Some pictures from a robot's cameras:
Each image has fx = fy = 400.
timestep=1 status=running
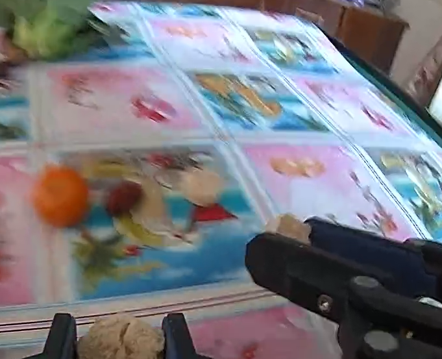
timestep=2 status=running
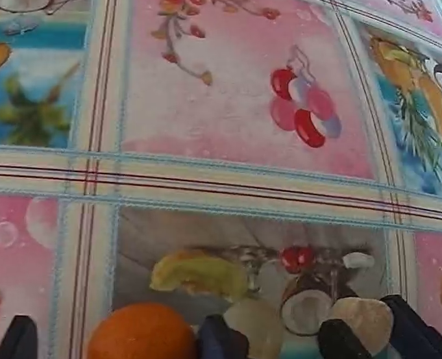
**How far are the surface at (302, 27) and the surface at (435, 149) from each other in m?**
About 0.102m apart.

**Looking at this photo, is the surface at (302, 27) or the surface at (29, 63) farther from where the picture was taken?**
The surface at (302, 27) is further away.

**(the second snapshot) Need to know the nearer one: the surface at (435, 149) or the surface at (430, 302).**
The surface at (430, 302) is closest.

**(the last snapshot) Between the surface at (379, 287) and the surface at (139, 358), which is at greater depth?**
The surface at (379, 287), by depth.

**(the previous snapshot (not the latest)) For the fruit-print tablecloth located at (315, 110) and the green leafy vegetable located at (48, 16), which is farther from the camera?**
It would be the fruit-print tablecloth.

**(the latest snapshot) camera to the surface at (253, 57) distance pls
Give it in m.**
Roughly 0.193m.

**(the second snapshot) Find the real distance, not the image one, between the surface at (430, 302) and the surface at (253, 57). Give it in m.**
That's roughly 0.145m.

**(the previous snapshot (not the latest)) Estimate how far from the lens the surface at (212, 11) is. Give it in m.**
Somewhere near 0.579m.

